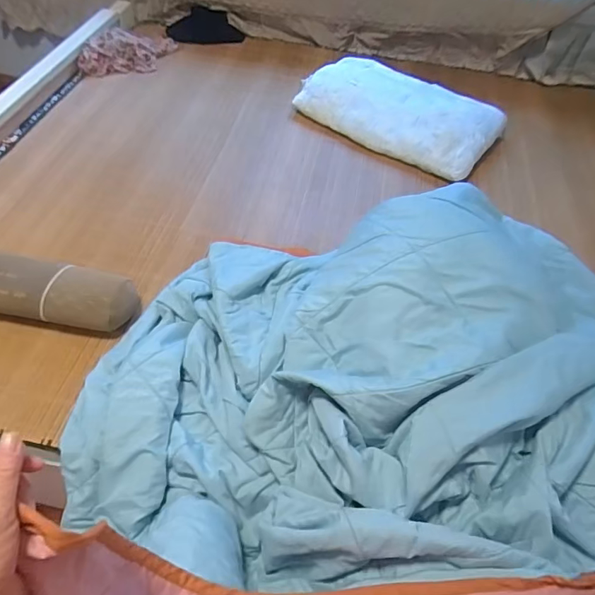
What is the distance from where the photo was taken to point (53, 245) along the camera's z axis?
99.3cm

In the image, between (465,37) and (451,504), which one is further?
(465,37)

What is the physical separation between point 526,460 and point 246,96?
121.7cm

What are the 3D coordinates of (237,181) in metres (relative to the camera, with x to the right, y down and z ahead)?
(-0.150, -0.290, 1.173)

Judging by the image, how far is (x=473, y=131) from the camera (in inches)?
48.88

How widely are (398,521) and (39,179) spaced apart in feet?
3.545

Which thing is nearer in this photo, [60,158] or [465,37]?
[60,158]

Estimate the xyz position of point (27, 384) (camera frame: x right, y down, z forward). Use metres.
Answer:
(-0.463, 0.150, 0.801)

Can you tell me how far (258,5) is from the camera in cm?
159.5

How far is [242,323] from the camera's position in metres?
0.820

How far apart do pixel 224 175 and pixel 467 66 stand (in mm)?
1029

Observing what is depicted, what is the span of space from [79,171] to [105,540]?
96.6 centimetres

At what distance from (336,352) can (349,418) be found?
14.3cm

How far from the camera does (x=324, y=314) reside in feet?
2.570

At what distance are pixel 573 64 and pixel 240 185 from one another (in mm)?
1283

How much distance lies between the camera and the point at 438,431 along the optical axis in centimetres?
63.2

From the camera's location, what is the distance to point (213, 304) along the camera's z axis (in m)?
0.849

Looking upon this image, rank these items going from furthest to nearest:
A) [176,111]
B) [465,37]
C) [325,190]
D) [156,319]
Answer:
[465,37] → [176,111] → [325,190] → [156,319]

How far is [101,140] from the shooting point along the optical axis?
4.058 ft

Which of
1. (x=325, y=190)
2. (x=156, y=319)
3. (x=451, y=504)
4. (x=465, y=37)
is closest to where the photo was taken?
(x=451, y=504)

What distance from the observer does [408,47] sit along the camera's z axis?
1617mm

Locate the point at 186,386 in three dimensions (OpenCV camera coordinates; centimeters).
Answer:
(-18.8, 15.0, 79.0)
